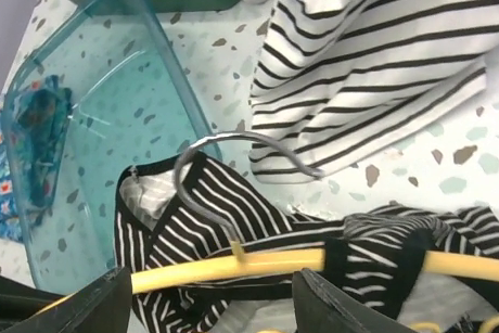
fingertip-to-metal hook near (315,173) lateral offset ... 9.8 cm to the right
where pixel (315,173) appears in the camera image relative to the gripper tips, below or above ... above
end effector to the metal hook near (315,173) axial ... 21.8 cm
